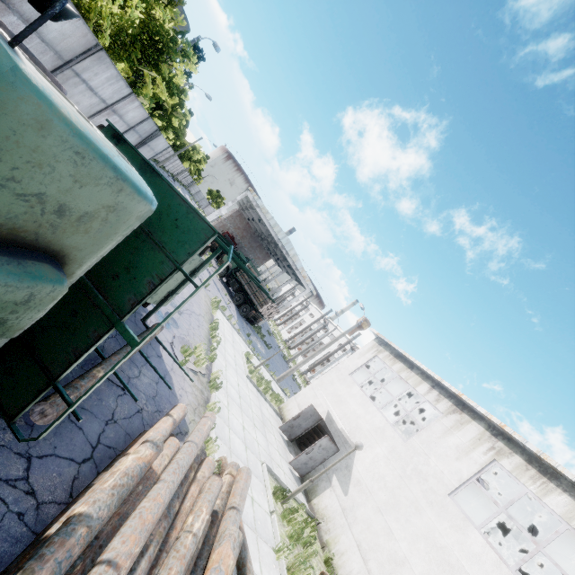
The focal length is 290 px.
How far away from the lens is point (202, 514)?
449 cm

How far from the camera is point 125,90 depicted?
9375 millimetres

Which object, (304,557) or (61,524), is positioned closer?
(61,524)

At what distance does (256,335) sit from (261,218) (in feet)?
46.3

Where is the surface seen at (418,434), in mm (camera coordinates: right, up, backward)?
(5570, -6259, -12250)

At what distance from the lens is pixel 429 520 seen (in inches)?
380

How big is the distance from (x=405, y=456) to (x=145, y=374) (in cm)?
1067

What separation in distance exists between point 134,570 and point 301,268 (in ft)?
101

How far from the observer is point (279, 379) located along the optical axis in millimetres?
24047

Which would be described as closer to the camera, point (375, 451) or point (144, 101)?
point (375, 451)

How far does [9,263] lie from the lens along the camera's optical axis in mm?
2043

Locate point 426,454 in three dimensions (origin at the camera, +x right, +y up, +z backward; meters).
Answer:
(5.52, -6.63, -11.43)

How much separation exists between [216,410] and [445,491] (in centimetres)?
850

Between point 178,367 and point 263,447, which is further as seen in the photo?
point 263,447

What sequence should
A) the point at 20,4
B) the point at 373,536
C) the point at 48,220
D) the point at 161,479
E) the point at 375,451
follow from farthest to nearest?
the point at 375,451
the point at 373,536
the point at 20,4
the point at 161,479
the point at 48,220

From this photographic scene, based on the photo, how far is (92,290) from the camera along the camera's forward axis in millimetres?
3562

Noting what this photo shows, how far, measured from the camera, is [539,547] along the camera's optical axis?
794 centimetres

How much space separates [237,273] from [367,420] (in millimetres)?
21012

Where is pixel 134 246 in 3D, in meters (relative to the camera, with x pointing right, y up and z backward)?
(-1.96, 0.52, -3.68)

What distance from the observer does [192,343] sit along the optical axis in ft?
38.4

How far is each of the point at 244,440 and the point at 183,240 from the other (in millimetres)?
9142

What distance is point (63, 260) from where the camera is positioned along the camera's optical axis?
256 cm

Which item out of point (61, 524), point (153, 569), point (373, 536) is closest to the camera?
point (61, 524)
